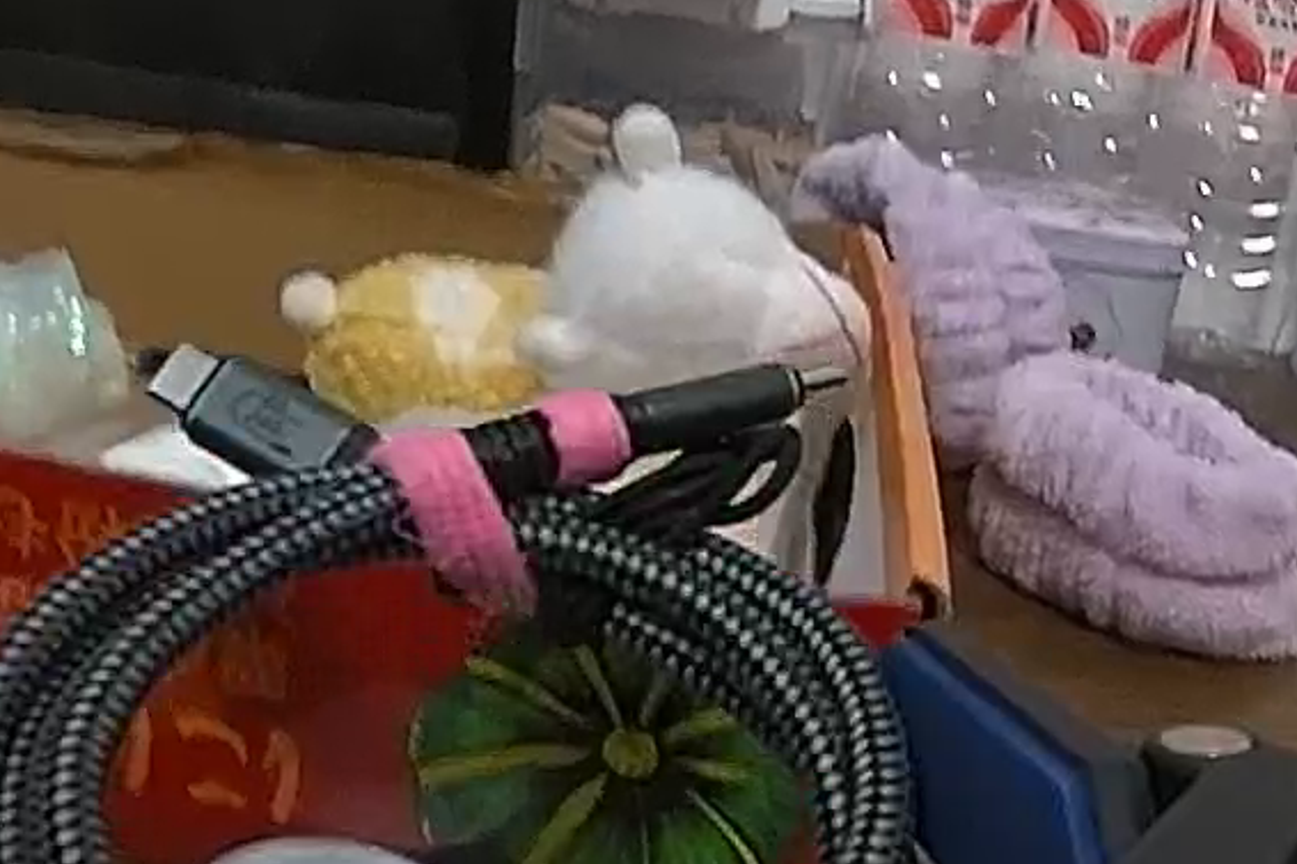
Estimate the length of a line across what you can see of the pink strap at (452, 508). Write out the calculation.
Actual span ≈ 2.0 cm
Endpoints: (412, 431), (510, 618)
Span in pixels = √((510 - 412)² + (618 - 431)²) = 211 px
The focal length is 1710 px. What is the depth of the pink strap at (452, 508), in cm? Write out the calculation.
Depth = focal length · actual span / span in pixels = 1710 · 2.0 / 211 = 16.2 cm
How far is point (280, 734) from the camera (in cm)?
24.3
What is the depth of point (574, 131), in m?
0.561
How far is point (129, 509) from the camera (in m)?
0.236
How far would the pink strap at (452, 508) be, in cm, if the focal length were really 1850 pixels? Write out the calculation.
Depth = focal length · actual span / span in pixels = 1850 · 2.0 / 211 = 17.5 cm
